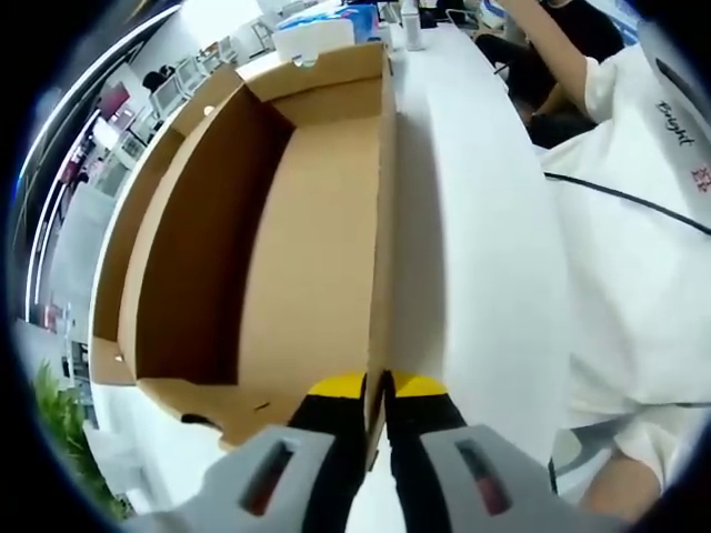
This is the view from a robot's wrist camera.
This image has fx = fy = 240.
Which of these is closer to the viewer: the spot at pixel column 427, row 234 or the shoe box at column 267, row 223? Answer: Closer: the spot at pixel column 427, row 234
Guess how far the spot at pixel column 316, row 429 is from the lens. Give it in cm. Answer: Roughly 5.9 centimetres.
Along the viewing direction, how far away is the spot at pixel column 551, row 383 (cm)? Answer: 11.9 centimetres from the camera.
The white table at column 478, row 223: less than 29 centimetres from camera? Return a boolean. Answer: True
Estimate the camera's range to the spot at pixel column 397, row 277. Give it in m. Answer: That's 0.166 metres.
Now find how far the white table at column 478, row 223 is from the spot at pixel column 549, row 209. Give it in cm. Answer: roughly 7.6 centimetres
